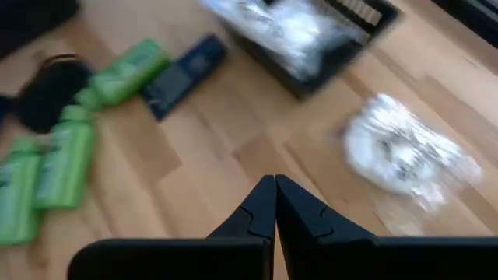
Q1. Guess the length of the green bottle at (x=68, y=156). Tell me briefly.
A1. My estimate is 9.8 cm.

